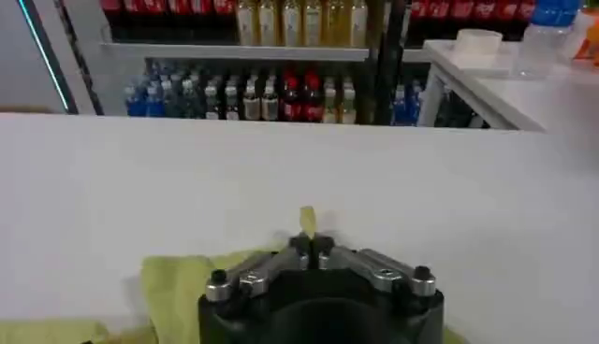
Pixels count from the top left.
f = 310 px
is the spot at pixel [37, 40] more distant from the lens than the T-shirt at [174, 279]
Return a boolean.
True
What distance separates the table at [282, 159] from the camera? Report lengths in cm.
32
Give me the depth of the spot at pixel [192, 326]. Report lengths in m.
0.17
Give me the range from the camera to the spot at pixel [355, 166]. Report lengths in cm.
32
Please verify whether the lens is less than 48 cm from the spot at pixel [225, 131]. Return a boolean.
True
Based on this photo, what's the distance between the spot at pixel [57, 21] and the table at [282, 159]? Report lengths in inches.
74
